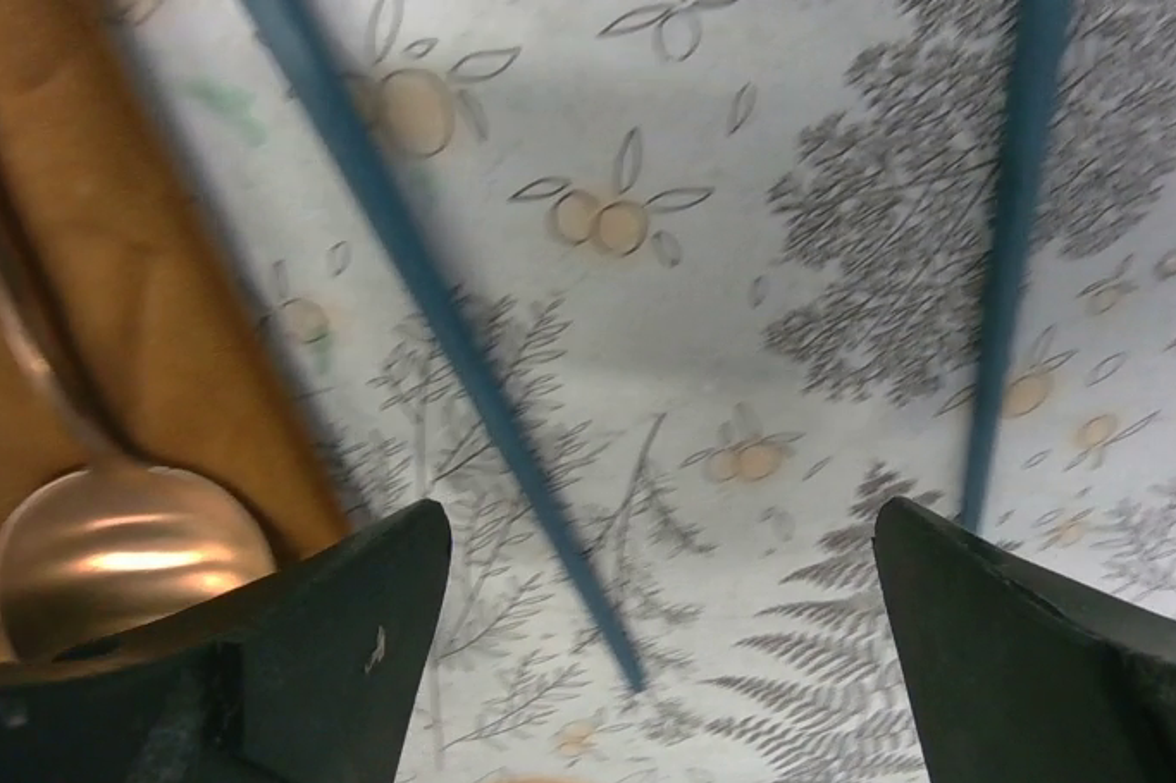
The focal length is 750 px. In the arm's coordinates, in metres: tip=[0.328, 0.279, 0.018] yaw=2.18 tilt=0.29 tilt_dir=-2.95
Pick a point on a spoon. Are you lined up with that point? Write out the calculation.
Spoon: pixel (128, 541)
Spot straight below the gripper: (653, 469)
Gap right in the picture ≈ -0.097 m
Gap up in the picture ≈ 0.008 m, after correcting for the viewing angle (in raw pixels, the point is below the landing spot)
Picture right, in the arm's axes = (cos(yaw), sin(yaw)) = (cos(2.18), sin(2.18)) = (-0.572, 0.820)
Picture up, in the arm's axes = (-sin(yaw), cos(yaw)) = (-0.820, -0.572)
Move = gap right · picture right + gap up · picture up = -0.097 · (-0.572, 0.820) + 0.008 · (-0.820, -0.572) = (0.049, -0.084) m
Target = tip + move = (0.328, 0.279) + (0.049, -0.084) = (0.377, 0.195) m
Length of the move = √(0.049² + (-0.084)²) = 0.097 m
Lined up (within 0.02 m)? 0.097 ≥ 0.02, so no
